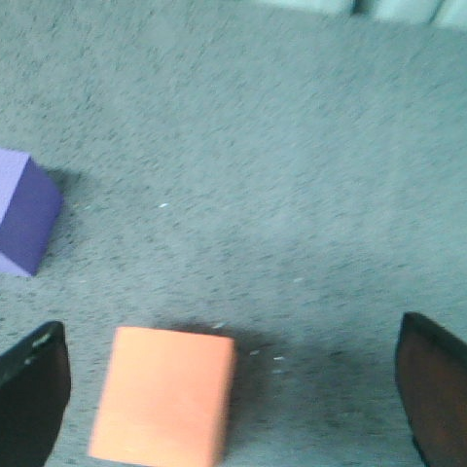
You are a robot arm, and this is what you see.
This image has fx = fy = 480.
Is the orange cube located at column 161, row 417 less than 7 centimetres away from the gripper tips or not? Write 1 for yes and 0 for no.
Answer:
0
